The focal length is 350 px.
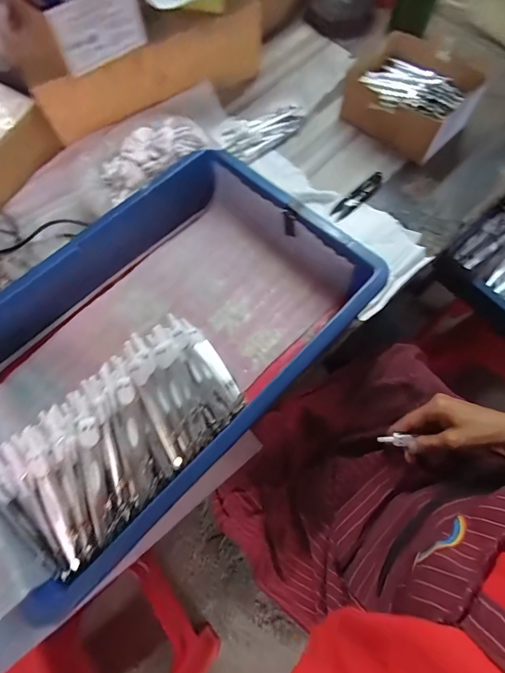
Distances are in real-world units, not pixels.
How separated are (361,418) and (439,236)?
0.859 ft

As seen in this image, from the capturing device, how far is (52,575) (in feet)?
0.964

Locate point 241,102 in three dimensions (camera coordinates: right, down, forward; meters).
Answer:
(-0.018, -0.380, 0.568)

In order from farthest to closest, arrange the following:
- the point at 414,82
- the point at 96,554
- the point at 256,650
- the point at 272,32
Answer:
the point at 256,650 → the point at 272,32 → the point at 414,82 → the point at 96,554

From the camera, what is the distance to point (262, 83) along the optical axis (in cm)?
54.5

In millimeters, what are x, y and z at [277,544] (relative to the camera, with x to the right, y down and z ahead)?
(31, 257, 432)

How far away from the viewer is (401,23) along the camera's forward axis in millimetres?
636

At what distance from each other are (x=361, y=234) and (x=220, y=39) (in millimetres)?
330

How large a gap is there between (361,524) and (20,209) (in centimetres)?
58.0

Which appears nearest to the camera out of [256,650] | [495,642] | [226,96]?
[495,642]

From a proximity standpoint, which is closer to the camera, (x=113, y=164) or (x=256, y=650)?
(x=113, y=164)

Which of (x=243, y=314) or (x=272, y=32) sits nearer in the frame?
(x=243, y=314)

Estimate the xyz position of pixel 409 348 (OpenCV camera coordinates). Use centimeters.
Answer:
(21.4, 1.6, 47.7)

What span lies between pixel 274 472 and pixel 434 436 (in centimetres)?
21.0

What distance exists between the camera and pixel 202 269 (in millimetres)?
440

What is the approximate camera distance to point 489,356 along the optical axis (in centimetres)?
63.4

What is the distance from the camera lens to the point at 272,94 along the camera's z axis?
0.550 meters

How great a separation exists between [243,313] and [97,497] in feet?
0.772

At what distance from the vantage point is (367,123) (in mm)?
503

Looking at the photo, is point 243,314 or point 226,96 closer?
point 243,314

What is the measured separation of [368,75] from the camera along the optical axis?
47.8cm

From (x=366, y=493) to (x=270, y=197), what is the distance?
0.365 meters

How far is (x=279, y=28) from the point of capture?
0.623m
